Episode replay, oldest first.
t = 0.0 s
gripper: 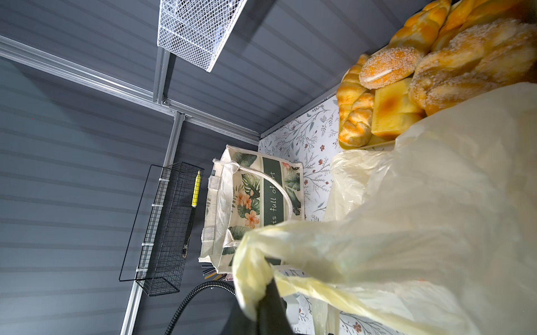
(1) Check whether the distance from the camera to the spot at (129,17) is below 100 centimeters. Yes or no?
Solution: Yes.
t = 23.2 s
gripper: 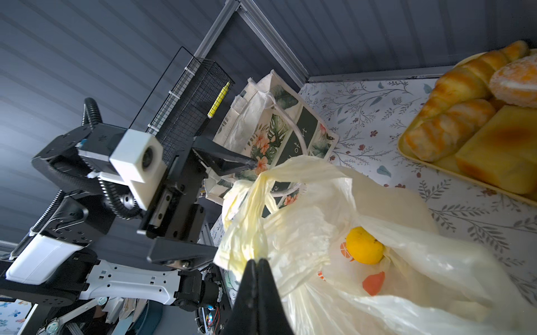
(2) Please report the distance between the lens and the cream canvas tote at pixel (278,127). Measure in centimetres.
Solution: 42.8 centimeters.
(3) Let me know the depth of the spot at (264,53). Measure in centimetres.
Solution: 73.0 centimeters.
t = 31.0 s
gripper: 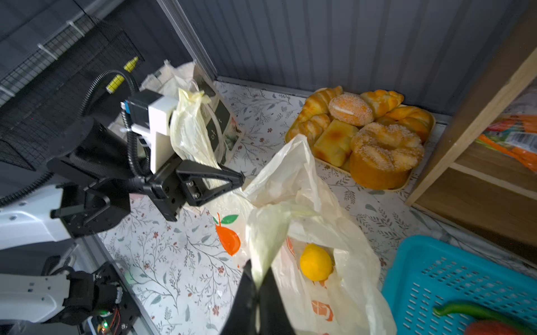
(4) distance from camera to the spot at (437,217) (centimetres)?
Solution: 35.1 centimeters.
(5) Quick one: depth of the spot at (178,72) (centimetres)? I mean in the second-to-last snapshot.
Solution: 62.2 centimeters.
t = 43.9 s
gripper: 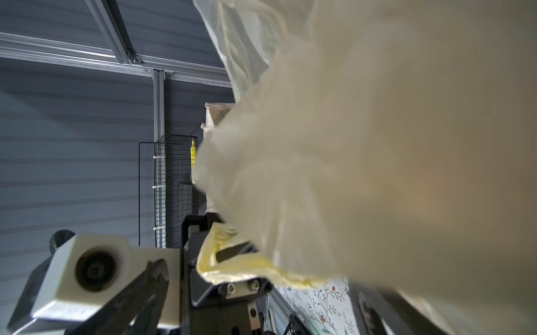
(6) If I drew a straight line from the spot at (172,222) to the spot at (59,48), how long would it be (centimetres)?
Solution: 56.0 centimeters.
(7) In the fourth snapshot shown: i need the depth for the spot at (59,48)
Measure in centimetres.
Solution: 52.0 centimeters.
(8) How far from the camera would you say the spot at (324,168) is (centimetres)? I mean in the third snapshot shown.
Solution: 48.0 centimeters.
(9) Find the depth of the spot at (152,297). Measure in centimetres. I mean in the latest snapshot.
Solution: 8.1 centimeters.
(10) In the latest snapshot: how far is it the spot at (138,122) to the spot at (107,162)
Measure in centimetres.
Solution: 14.6 centimeters.
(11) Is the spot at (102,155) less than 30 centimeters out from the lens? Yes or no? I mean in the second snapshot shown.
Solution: Yes.
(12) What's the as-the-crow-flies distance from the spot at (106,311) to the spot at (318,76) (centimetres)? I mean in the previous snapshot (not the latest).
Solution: 82.1 centimeters.
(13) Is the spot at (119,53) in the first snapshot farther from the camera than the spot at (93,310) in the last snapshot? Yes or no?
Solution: Yes.
